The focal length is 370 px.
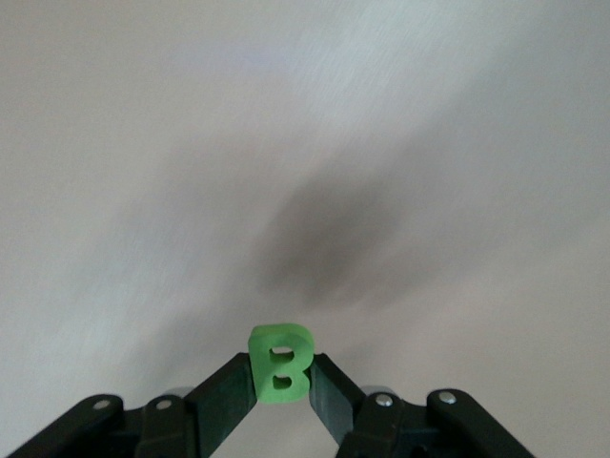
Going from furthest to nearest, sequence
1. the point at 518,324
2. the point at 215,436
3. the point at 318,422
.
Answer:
the point at 318,422 → the point at 518,324 → the point at 215,436

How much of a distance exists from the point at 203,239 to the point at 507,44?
0.544 feet

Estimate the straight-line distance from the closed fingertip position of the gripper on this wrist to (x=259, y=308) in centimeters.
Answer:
3.9

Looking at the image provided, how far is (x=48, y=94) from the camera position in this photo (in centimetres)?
17.2

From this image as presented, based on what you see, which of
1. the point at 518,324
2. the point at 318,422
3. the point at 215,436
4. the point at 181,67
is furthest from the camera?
the point at 318,422

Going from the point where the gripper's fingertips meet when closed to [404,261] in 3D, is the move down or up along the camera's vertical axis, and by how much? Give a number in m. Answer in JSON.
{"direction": "up", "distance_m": 0.044}

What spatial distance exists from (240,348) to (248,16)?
0.164 meters

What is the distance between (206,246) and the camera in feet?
0.616

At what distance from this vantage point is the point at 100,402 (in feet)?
0.340

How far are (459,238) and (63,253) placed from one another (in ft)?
0.668

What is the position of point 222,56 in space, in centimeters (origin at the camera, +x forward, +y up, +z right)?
(16.5, 7.8, -3.8)

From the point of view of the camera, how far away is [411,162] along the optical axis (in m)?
0.173

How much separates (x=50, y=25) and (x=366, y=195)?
163 millimetres

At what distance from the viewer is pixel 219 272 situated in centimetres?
19.1

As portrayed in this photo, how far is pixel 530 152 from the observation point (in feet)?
0.555

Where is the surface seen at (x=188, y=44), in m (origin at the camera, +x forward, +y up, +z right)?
(0.164, 0.083, -0.053)

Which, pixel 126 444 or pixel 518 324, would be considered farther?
pixel 518 324

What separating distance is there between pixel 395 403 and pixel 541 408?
0.493 ft

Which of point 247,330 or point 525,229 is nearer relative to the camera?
point 525,229

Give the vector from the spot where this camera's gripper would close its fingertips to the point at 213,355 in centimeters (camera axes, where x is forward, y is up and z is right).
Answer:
(4.0, -0.9, -4.1)

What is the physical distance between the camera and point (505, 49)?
0.159 meters

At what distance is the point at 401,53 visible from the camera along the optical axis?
16.1 centimetres

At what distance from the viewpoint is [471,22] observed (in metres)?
0.157

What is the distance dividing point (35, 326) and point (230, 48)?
0.184 metres

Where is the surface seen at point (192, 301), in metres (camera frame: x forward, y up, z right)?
(0.196, -0.038, -0.061)

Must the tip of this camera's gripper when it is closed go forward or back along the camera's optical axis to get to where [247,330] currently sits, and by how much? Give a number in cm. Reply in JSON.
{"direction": "forward", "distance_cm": 3.5}

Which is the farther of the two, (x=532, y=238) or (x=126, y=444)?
(x=532, y=238)
